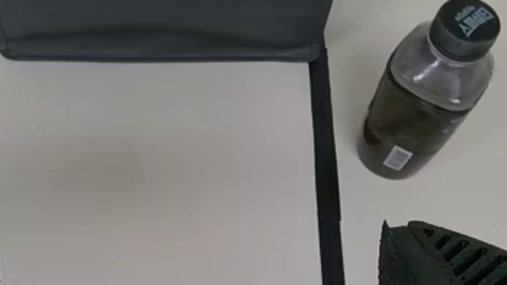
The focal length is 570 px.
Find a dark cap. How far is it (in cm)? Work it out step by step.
Pixel: (465, 28)
Endpoints: (448, 57), (482, 1)
Size in the image = sqrt((482 - 448)^2 + (57 - 1)^2) = 66 px
True size ≈ 4.2 cm
Distance = focal length * true size / size in the image = 570 * 4.2 / 66 = 36.3 cm
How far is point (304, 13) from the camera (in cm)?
48.7
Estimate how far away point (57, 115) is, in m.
0.503
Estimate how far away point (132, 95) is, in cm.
51.4
